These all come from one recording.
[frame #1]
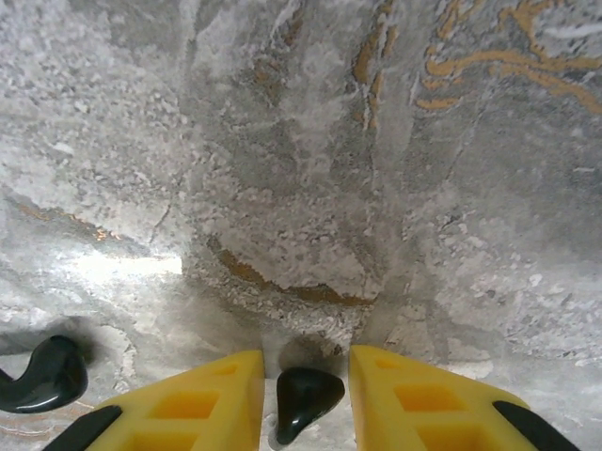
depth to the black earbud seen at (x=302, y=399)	87 millimetres
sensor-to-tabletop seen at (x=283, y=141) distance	70 millimetres
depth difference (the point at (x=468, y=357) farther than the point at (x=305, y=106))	26 millimetres
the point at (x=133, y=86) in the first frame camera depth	65 millimetres
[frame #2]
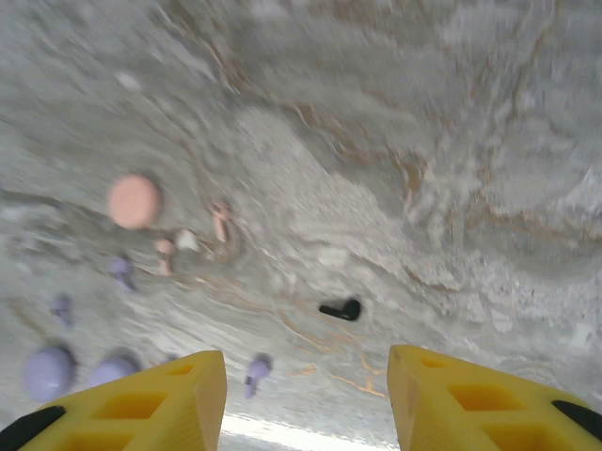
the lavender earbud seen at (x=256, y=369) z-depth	287 millimetres
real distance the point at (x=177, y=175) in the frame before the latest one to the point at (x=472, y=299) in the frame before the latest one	71 millimetres
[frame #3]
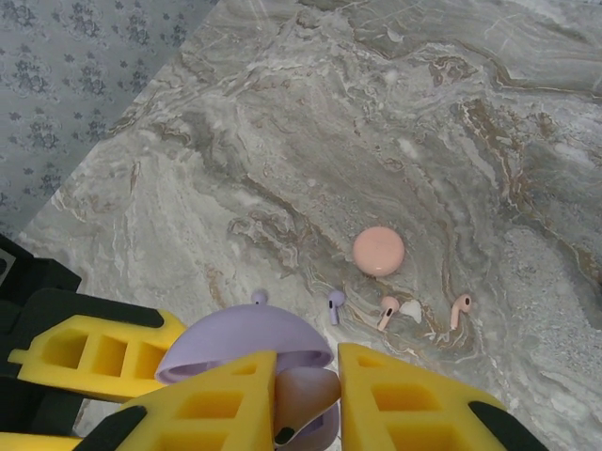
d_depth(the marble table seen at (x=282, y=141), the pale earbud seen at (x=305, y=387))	377 millimetres
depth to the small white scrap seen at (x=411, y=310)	339 millimetres
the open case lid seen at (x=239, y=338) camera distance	93 millimetres
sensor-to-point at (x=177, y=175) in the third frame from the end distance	73 millimetres
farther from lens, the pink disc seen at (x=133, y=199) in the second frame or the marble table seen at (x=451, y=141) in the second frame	The pink disc
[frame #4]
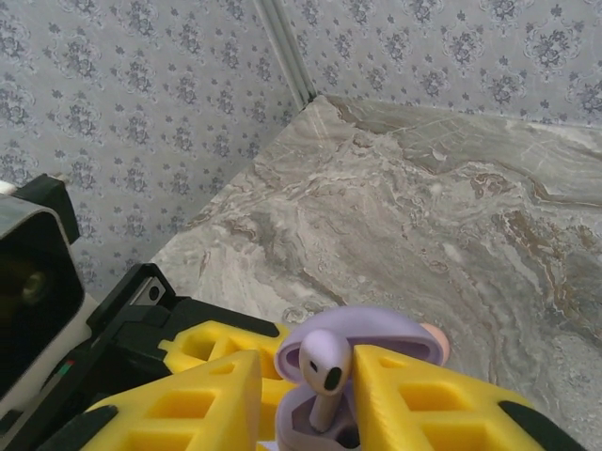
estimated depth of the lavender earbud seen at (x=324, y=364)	85 millimetres
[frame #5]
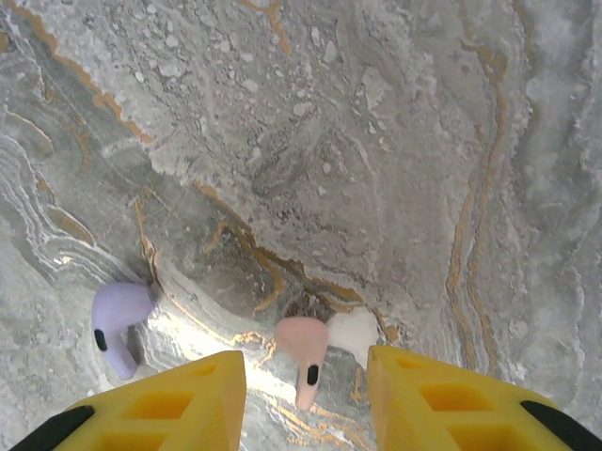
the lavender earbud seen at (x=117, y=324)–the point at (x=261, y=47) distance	89 millimetres
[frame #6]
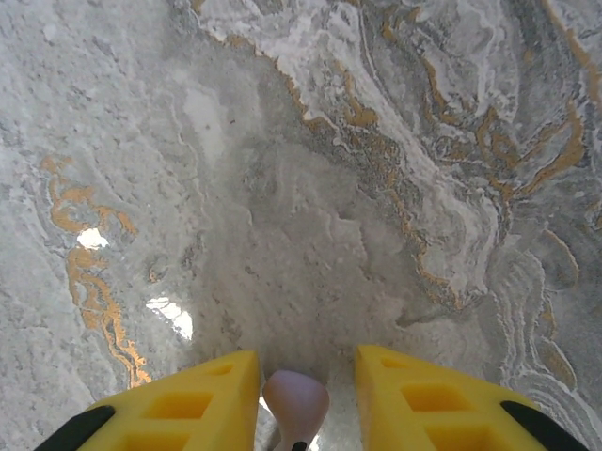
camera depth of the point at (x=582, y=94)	84 millimetres
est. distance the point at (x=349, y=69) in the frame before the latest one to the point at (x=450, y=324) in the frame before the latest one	85 millimetres
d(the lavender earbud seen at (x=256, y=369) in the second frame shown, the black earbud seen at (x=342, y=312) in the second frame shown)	83 millimetres
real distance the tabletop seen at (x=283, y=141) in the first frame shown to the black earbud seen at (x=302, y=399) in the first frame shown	60 millimetres
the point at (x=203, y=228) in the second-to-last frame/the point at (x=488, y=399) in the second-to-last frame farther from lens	The point at (x=203, y=228) in the second-to-last frame
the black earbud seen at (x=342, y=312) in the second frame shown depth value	274 millimetres
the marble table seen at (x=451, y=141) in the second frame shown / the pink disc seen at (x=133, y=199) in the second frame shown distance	270 millimetres
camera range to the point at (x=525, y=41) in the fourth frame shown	482 millimetres
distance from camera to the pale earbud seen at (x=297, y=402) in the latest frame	84 millimetres
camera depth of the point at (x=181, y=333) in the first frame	90 millimetres
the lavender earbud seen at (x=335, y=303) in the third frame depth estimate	353 millimetres
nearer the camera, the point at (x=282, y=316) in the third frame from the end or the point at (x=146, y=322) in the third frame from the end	The point at (x=146, y=322) in the third frame from the end
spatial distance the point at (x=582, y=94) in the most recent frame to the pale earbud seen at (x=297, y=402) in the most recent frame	97 millimetres
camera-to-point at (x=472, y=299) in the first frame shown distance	86 millimetres
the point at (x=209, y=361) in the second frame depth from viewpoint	82 millimetres
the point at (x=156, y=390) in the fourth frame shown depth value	70 millimetres
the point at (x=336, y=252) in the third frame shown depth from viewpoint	383 millimetres
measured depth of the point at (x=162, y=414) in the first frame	67 millimetres
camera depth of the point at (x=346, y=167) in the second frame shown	291 millimetres
